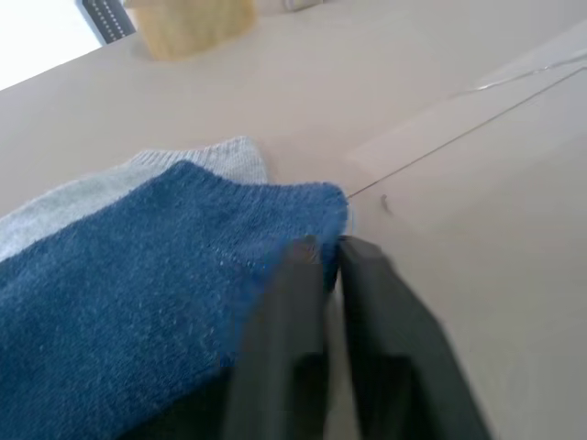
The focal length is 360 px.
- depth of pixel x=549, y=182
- about 12.3 cm
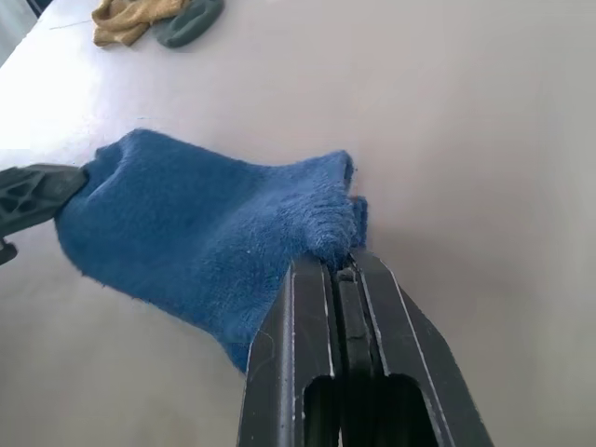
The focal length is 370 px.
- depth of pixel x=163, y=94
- about 29.5 cm
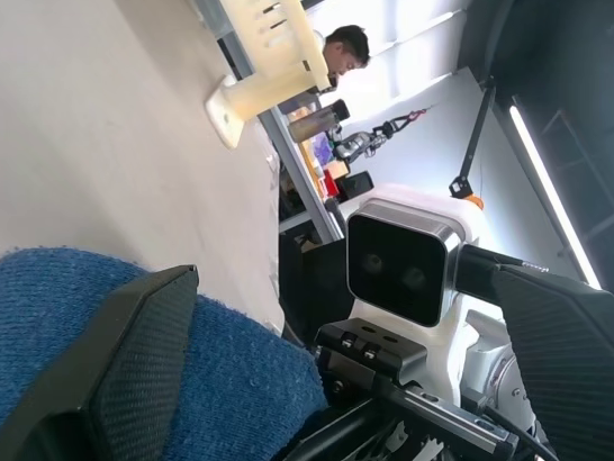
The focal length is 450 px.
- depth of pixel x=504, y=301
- about 9.2 cm
